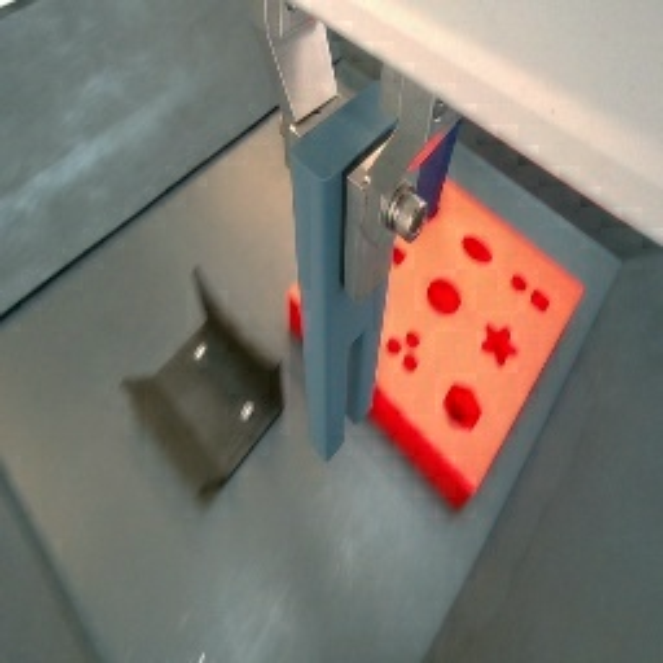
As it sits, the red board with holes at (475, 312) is 5.0 cm tall.
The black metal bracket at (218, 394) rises 5.0 cm from the tabletop.
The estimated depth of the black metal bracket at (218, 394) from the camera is 42.1 cm.
